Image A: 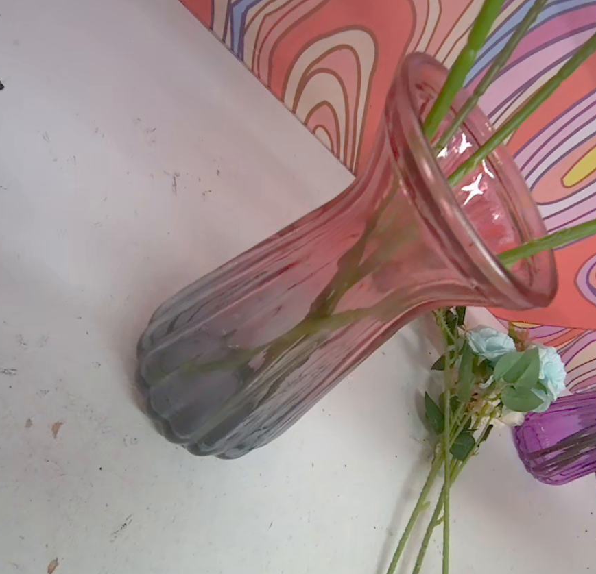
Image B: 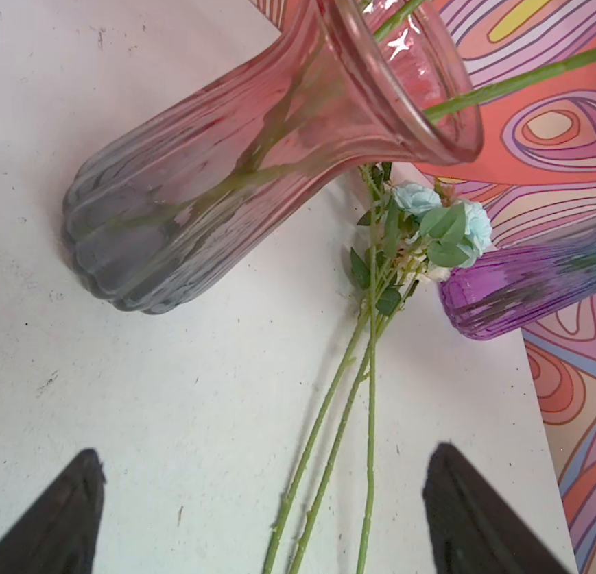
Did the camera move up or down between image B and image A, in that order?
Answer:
Up
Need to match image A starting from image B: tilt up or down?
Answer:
Up
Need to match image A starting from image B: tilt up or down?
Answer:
Up
